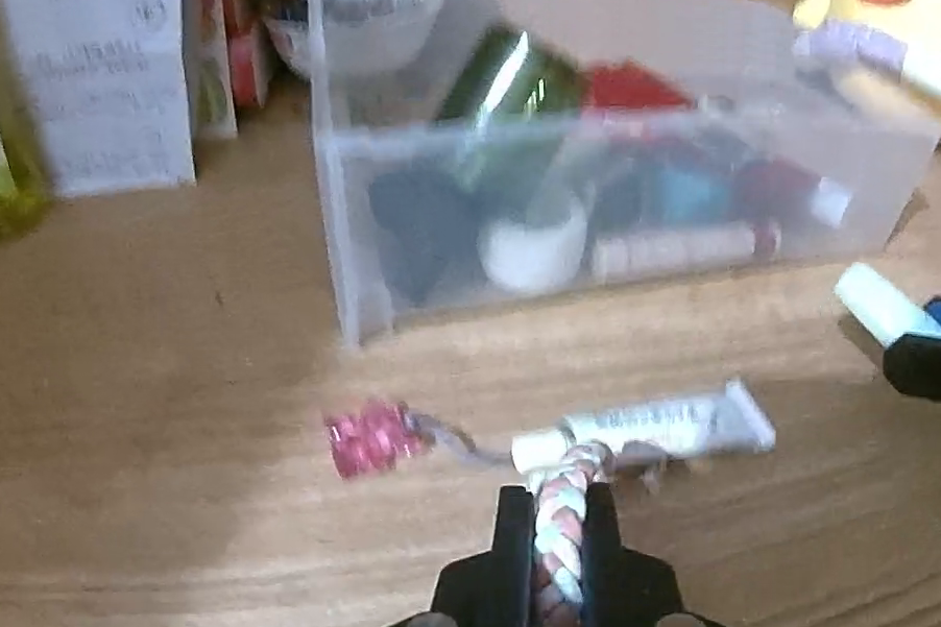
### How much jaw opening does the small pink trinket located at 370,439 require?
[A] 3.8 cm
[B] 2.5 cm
B

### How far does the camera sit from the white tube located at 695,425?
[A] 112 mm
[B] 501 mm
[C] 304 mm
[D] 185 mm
D

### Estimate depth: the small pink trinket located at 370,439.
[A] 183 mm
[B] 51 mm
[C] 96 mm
A

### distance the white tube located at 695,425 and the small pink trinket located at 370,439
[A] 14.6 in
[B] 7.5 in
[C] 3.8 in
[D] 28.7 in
C

